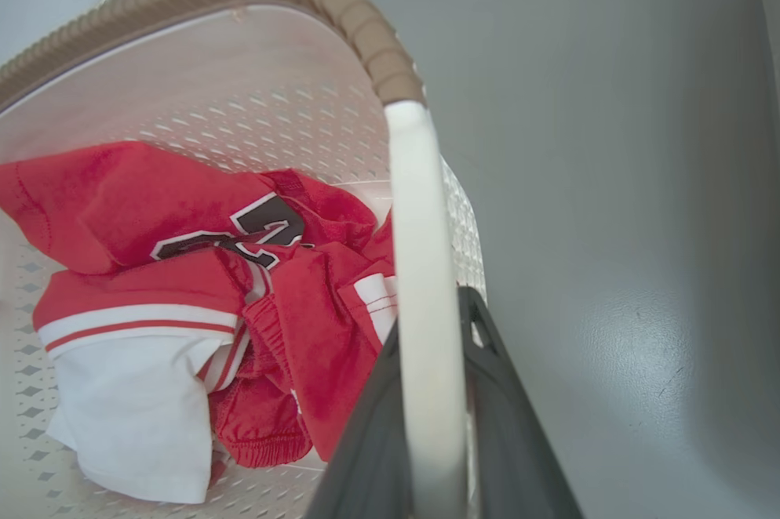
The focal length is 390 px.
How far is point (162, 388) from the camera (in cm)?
20.0
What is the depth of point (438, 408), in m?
0.066
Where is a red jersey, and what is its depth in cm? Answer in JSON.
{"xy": [130, 199], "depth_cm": 18.8}
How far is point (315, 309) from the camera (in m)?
0.199
